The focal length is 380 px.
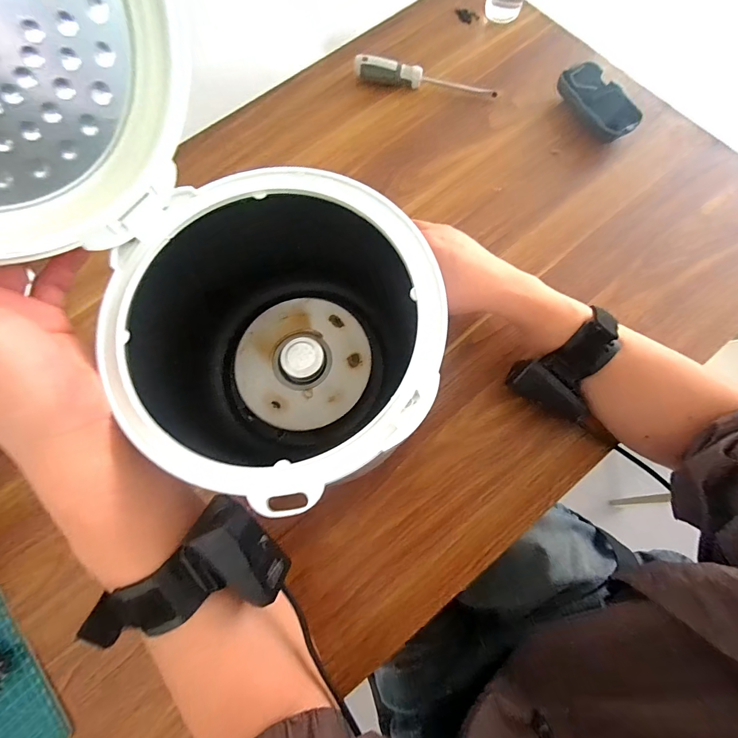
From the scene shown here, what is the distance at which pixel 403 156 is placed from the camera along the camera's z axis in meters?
0.463

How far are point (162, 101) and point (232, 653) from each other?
339 mm

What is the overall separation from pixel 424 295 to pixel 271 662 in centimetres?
26.4

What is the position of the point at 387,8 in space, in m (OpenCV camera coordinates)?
(0.026, -0.516, 0.541)

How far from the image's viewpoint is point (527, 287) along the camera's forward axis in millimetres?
326

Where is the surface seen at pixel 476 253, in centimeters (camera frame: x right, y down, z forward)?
(9.8, -10.5, 34.5)

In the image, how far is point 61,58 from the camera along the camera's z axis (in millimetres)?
179

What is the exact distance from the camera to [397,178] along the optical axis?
0.455 m

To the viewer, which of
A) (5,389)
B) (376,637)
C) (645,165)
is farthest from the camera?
(645,165)

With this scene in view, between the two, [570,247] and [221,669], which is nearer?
[221,669]

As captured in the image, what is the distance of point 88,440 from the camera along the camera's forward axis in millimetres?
192

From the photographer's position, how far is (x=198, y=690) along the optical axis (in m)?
0.237

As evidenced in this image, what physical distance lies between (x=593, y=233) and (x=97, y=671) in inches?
26.13

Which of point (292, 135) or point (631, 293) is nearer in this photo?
point (631, 293)

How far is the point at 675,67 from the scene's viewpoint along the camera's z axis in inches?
53.82

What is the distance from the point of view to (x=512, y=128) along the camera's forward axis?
18.62 inches

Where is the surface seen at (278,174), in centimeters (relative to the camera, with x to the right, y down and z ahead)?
(-6.0, -13.0, 25.2)

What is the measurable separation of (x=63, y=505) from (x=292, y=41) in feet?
1.948

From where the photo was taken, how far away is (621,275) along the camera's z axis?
1.371 feet

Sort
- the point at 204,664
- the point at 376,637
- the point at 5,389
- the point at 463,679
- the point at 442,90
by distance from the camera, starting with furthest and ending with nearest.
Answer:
the point at 442,90 → the point at 463,679 → the point at 376,637 → the point at 204,664 → the point at 5,389

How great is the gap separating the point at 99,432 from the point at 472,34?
67.8cm

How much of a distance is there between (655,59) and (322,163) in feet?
5.673

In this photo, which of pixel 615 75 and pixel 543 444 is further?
pixel 615 75
